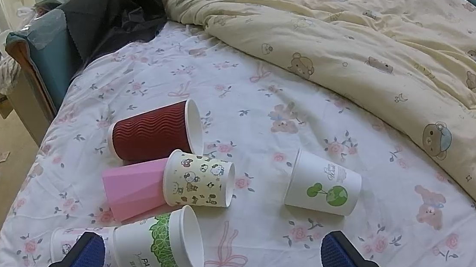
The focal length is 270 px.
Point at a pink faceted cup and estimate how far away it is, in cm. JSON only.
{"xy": [133, 191], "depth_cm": 29.5}
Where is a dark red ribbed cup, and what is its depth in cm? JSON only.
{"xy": [154, 135], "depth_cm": 34.5}
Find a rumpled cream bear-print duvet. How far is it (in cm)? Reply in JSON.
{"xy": [395, 36], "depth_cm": 50.6}
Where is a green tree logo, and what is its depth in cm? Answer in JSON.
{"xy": [317, 189], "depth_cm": 26.7}
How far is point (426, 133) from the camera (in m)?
0.289
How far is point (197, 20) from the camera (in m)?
0.753
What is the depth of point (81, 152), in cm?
42.3
